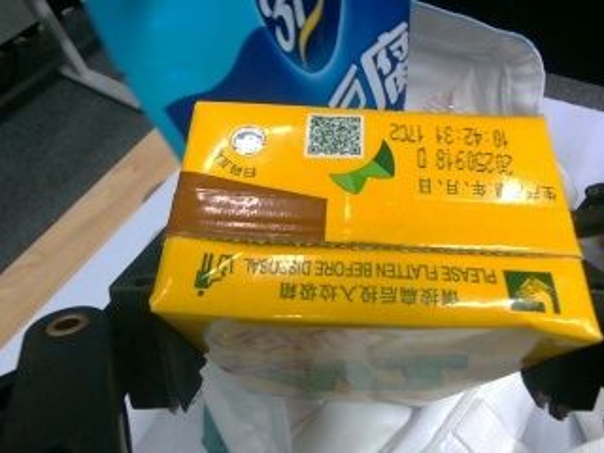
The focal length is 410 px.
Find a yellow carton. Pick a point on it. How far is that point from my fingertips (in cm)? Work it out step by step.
Where the fingertips would meet: pixel (346, 250), depth: about 11.2 cm
Yellow carton: pixel (372, 276), depth: about 5.8 cm
Forward = object depth - fingertip depth = 5.8 - 11.2 = -5.4 cm
Right of the fingertips: about -0.1 cm
Down from the fingertips: about 0.0 cm
Total distance = sqrt(forward^2 + right^2 + down^2) = sqrt((-5.4)^2 + (-0.1)^2 + 0.0^2) = 5.4 cm
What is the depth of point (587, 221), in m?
0.255
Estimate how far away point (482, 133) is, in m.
0.068
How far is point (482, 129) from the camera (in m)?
0.069
